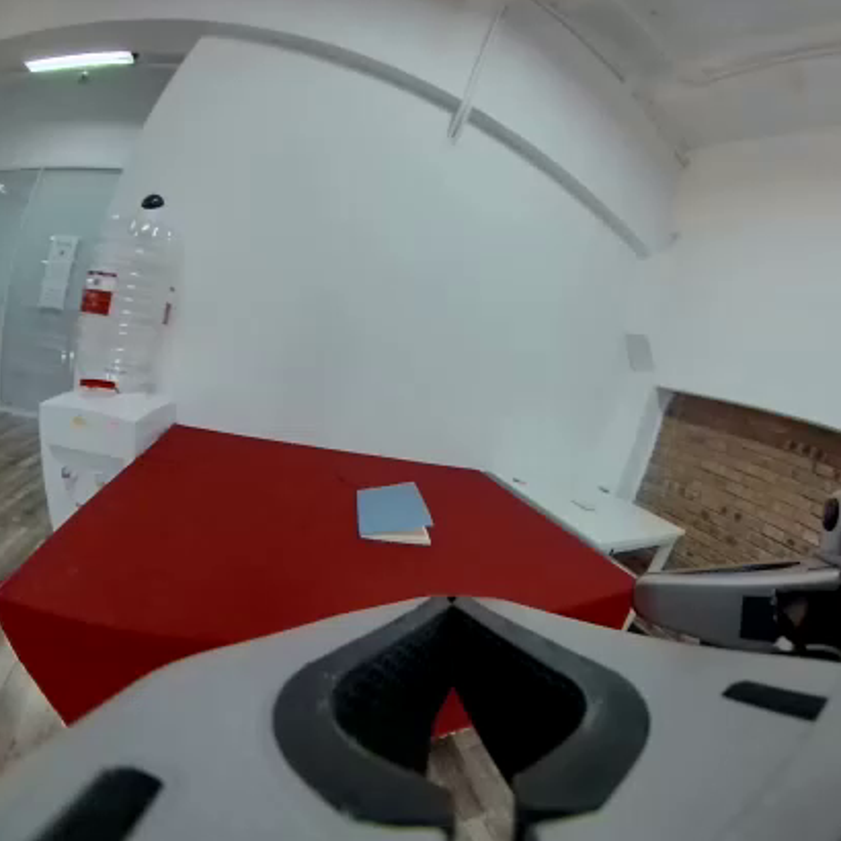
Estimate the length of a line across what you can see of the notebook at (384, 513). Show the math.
Actual size ≈ 16.0 cm
Endpoints: (357, 513), (429, 513)
Apparent size = 429 − 357 = 72 px
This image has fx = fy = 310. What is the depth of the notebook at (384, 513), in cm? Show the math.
Distance from the camera = focal length × actual size ÷ apparent size = 310 × 16.0 ÷ 72 = 68.9 cm
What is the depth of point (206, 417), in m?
0.84
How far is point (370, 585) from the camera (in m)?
0.47
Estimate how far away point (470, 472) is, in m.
1.27
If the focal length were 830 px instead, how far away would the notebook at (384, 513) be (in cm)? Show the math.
Distance from the camera = focal length × actual size ÷ apparent size = 830 × 16.0 ÷ 72 = 184.4 cm
